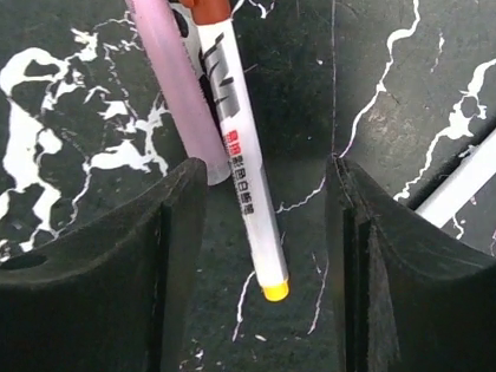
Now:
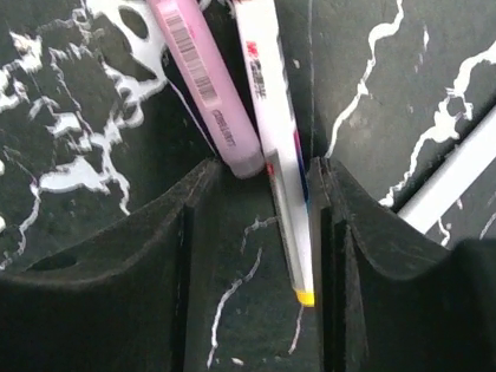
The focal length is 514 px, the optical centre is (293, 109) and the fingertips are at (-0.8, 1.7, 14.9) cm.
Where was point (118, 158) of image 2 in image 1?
[159, 142]
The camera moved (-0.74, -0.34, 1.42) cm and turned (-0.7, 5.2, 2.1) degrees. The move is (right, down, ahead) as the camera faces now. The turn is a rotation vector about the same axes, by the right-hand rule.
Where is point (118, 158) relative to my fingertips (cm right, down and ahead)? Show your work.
Match in image 1: (159, 142)
Lens distortion: small
With the camera's turn undone = (159, 142) rotated by (0.7, -5.2, -2.1) degrees = (109, 142)
Disparity in y = 142 - 158 = -16 px
Pixels from centre = 142 - 109 = 33 px
Depth = (focal length * move down - pixels from centre * move ahead) / disparity = (514 * (-0.34) - 33 * 1.42) / (-16) = (-174.76 - 46.86) / (-16) = -221.62 / (-16) = 13.9 cm
Right of the camera = (x - centre x) * depth / focal length = (118 - 293) * 13.9 / 514 = -4.7 cm
Down from the camera = (y - centre y) * depth / focal length = (158 - 109) * 13.9 / 514 = 1.3 cm
Offset = (right, down, depth) - fingertips = (-4.7, 1.3, 13.9) - (-0.8, 1.7, 14.9) = (-3.9, -0.4, -1.0) cm
Between the fingers? maybe
